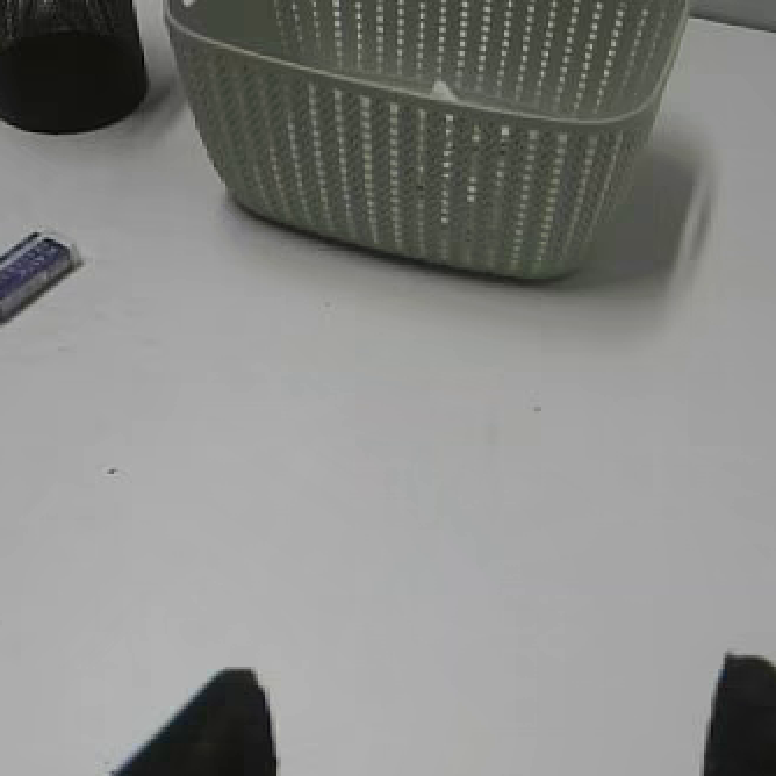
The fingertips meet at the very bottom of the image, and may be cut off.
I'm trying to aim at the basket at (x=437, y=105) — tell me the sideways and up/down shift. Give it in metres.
left: 0.016 meters, then up: 0.036 meters

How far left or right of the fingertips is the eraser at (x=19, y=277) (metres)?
left: 0.188 meters

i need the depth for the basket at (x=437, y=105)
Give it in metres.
0.429 meters

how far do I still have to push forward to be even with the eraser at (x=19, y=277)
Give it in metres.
0.372 meters

